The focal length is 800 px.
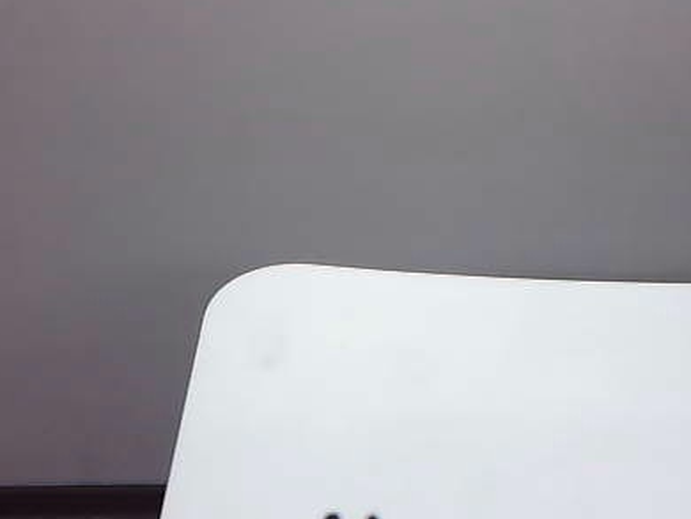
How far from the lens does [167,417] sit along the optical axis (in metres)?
1.079

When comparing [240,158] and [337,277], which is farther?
[240,158]

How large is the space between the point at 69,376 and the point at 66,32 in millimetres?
451

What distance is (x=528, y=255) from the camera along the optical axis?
35.55 inches

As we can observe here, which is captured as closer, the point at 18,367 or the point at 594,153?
the point at 594,153

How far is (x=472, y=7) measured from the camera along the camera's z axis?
2.383 feet

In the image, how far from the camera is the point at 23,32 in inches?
30.09

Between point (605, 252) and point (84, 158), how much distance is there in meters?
0.569

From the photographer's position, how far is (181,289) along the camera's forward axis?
3.095 feet

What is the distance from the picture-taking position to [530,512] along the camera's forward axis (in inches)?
14.04

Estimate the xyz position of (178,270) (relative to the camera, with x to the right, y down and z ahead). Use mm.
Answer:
(-186, 11, 927)

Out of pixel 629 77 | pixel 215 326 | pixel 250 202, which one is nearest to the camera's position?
pixel 215 326

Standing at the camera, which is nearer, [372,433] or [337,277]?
[372,433]

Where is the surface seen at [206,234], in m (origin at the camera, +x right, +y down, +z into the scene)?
(-0.150, -0.028, 0.896)

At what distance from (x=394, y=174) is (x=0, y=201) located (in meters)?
0.410

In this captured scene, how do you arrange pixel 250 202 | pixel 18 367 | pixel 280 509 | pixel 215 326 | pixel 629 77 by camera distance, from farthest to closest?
pixel 18 367
pixel 250 202
pixel 629 77
pixel 215 326
pixel 280 509

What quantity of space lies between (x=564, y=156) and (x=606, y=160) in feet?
0.153

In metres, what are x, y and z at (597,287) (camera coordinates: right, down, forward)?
(0.155, 0.018, 0.483)

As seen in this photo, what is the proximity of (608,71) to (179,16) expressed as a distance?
41.0cm

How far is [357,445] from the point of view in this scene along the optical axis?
389mm

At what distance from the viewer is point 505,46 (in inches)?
29.49

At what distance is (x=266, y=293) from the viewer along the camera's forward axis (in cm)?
48.3

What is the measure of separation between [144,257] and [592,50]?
0.527m
